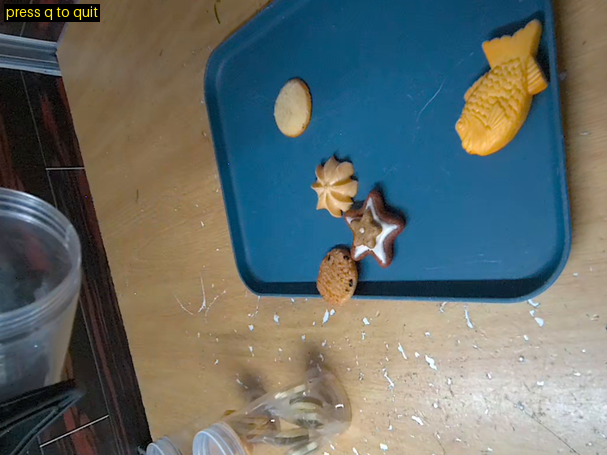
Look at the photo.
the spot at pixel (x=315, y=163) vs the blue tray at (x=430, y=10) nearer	The blue tray at (x=430, y=10).
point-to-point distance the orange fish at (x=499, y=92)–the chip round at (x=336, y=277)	0.162 m.
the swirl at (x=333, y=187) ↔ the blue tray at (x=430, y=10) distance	0.121 m.
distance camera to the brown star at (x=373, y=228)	0.271 m.
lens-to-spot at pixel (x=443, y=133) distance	0.245 m.
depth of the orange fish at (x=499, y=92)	0.206 m.
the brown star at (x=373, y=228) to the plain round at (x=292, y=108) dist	0.122 m.
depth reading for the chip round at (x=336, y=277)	0.306 m.
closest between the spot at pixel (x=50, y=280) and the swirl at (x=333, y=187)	The spot at pixel (x=50, y=280).
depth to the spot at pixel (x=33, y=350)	0.163 m.
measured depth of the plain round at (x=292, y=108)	0.330 m.
